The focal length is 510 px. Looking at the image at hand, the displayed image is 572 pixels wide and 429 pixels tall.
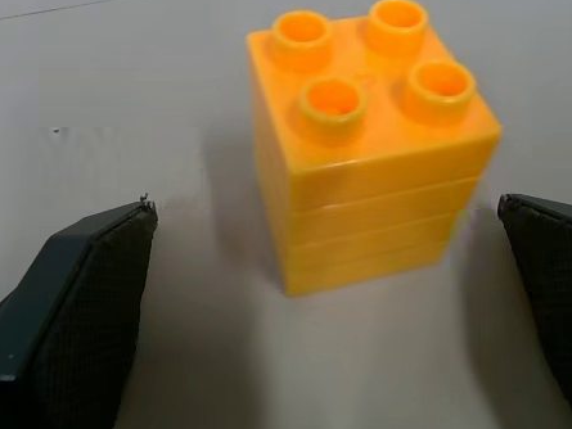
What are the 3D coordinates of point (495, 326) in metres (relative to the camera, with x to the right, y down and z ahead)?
(0.041, 0.022, 0.100)

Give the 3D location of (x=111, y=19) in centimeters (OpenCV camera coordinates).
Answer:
(-5.4, -6.1, 15.4)

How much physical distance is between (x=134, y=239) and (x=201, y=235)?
0.080 ft

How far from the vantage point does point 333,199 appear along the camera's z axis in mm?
81

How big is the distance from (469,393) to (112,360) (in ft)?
0.204

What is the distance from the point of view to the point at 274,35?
8.6 cm

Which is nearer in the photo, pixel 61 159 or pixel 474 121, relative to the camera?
pixel 474 121

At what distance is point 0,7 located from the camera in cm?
16.0

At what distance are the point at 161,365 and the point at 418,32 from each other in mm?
76

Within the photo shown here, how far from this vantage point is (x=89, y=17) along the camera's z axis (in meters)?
0.155

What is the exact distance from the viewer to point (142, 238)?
0.092 meters

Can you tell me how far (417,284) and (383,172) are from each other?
36mm

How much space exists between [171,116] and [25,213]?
0.042 m

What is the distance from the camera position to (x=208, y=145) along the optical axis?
4.89 inches

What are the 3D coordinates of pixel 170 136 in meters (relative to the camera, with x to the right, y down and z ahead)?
(-0.029, -0.020, 0.126)

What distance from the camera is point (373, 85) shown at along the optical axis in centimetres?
8.6

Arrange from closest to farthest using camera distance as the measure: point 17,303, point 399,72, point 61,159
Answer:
point 17,303 < point 399,72 < point 61,159

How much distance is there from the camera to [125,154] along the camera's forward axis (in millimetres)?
123

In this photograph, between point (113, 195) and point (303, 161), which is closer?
point (303, 161)

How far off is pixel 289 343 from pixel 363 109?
0.156 ft

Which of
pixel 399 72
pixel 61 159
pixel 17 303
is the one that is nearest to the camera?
pixel 17 303

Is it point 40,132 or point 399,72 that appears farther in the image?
point 40,132

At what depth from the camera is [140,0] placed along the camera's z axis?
6.32 inches
